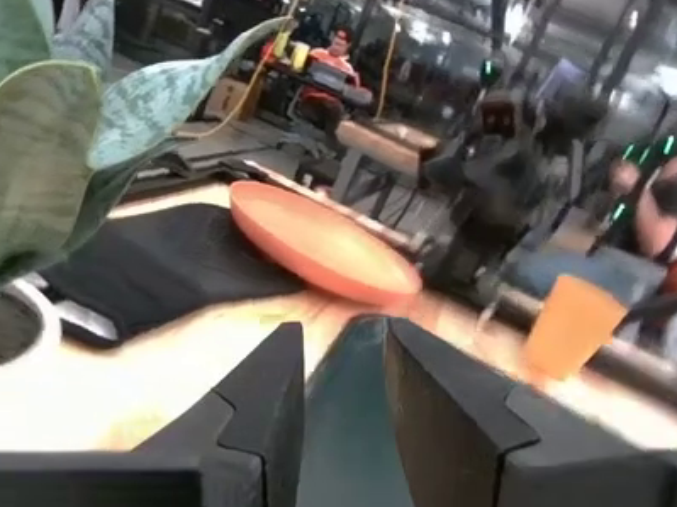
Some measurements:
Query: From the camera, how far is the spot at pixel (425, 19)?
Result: Roughly 419.8 centimeters.
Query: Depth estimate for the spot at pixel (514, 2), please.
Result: Roughly 431.3 centimeters.
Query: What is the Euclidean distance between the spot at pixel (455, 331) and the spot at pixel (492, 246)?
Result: Roughly 14.3 centimeters.
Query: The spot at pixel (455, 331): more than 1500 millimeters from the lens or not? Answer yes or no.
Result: No.
